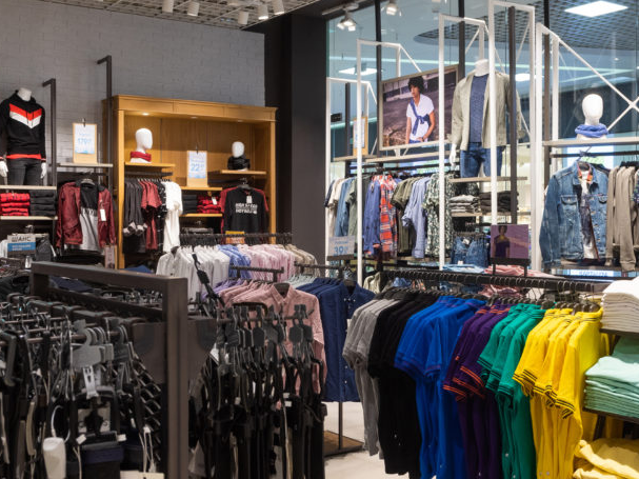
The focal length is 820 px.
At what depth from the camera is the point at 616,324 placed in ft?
9.24

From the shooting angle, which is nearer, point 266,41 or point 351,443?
point 351,443

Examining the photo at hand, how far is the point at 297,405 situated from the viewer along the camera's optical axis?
6.90 feet

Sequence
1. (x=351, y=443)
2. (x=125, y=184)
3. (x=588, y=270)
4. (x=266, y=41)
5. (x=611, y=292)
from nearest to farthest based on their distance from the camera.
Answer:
(x=611, y=292), (x=351, y=443), (x=588, y=270), (x=125, y=184), (x=266, y=41)

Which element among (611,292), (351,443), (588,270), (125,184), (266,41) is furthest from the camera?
(266,41)

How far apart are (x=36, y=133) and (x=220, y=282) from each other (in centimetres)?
340

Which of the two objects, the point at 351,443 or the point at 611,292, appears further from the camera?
the point at 351,443

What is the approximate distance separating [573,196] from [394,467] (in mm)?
3288

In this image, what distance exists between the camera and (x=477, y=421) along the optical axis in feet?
10.1

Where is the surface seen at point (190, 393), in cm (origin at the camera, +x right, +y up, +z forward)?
(-30, -35, 188)

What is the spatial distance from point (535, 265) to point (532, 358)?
285 cm

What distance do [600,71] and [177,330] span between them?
6.01 m

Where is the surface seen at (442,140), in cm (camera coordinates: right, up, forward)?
(95, 77, 632)

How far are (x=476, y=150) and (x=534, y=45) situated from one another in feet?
3.10

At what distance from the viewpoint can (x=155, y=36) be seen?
875cm

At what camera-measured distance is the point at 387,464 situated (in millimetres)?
3423

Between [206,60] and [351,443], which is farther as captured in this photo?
[206,60]

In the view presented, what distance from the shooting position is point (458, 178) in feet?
21.5

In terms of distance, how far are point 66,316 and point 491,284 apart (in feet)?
6.94

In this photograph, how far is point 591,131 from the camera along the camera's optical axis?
5.83m

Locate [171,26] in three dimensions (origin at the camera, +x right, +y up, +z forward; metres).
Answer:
(-1.62, 2.32, 8.83)

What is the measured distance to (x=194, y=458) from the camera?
194 centimetres

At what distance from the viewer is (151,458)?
67.1 inches
